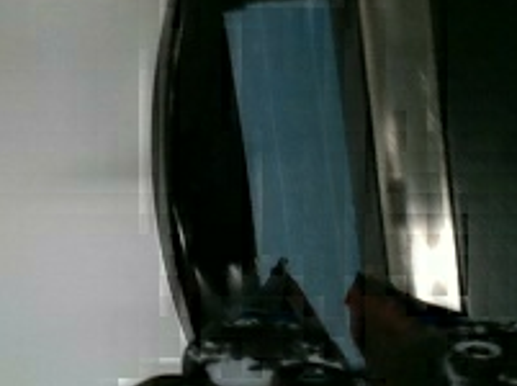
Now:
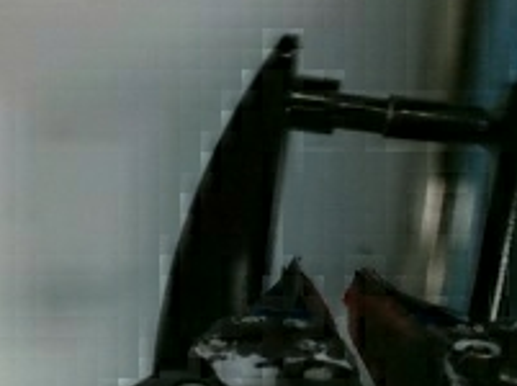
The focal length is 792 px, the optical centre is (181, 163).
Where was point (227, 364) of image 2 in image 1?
on the gripper
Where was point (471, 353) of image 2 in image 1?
on the gripper
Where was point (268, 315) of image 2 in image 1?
on the gripper
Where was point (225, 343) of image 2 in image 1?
on the gripper
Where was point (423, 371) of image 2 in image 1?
on the gripper
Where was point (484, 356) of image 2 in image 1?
on the gripper
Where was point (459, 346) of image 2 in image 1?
on the gripper
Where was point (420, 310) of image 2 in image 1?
on the gripper
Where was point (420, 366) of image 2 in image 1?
on the gripper
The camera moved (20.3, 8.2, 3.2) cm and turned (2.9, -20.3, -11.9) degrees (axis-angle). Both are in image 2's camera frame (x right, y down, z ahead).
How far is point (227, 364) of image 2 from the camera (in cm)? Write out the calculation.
Same point in image 1: it moves with the camera, so can't triangulate
Estimated depth ≈ 11.7 cm
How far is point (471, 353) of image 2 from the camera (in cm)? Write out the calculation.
Same point in image 1: it moves with the camera, so can't triangulate
Estimated depth ≈ 12.8 cm
